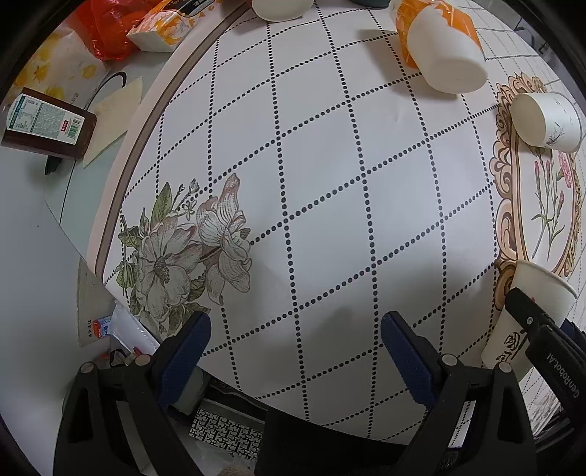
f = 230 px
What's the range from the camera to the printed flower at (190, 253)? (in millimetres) About 220 mm.
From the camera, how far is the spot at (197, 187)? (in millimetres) The camera is 216 mm from the spot at (197, 187).
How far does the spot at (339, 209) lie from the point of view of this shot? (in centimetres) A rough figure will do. Looks like 20 cm.
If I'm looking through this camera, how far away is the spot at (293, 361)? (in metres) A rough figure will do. 0.21 m, roughly.
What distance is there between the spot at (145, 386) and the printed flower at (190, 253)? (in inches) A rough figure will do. Around 7 in, point to point.
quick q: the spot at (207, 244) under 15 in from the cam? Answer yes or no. yes
